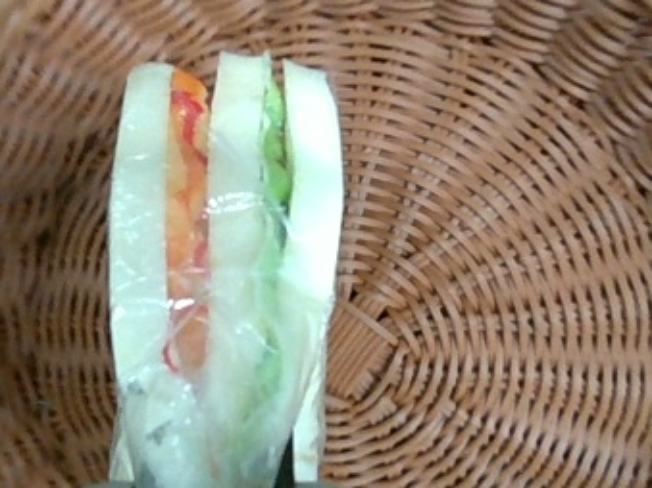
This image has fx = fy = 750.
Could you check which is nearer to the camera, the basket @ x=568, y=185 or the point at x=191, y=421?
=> The point at x=191, y=421
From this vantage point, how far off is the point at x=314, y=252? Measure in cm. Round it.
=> About 15 centimeters
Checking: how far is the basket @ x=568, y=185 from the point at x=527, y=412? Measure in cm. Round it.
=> About 7 centimeters
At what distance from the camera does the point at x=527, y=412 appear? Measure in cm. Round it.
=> About 25 centimeters
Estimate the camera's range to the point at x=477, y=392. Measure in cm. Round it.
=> About 25 centimeters
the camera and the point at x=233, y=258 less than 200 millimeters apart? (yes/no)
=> Yes
